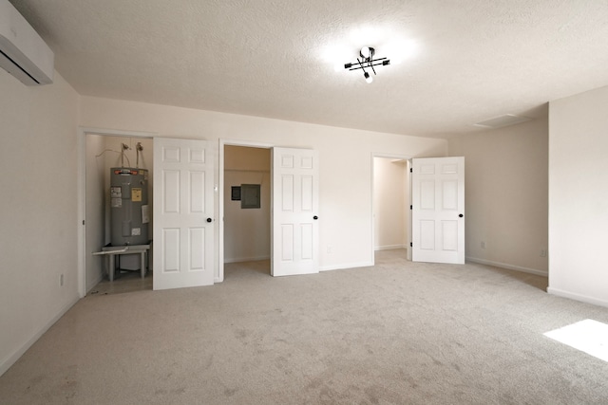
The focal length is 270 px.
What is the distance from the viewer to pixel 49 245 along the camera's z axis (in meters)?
2.61

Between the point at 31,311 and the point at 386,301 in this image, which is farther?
the point at 386,301

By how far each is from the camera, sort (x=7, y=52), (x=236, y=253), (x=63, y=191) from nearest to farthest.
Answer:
(x=7, y=52) → (x=63, y=191) → (x=236, y=253)

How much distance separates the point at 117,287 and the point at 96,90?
254cm

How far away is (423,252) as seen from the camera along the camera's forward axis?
210 inches

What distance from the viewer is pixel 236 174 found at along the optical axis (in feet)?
17.7

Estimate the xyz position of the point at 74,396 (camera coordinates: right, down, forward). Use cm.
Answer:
(-139, 118, 167)

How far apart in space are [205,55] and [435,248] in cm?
493

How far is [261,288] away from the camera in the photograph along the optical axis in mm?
3709

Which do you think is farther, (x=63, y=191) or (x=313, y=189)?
(x=313, y=189)

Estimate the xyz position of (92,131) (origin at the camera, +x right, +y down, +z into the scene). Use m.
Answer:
(-2.64, -0.89, 3.43)

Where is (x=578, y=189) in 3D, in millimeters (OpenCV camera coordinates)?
(3288, -160, 3291)

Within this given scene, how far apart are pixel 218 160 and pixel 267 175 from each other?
1.66m

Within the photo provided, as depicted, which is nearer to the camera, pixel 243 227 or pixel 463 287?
pixel 463 287

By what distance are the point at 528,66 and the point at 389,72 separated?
1.30 meters

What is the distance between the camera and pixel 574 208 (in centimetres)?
333

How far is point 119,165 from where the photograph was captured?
4.59 m

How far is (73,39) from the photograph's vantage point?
221 centimetres

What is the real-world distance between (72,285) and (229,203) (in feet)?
8.86

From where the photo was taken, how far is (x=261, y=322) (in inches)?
106

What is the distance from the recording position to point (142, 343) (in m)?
2.28

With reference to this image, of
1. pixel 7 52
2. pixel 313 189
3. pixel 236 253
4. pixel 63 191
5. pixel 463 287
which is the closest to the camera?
pixel 7 52

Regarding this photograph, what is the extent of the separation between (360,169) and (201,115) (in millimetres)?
2778
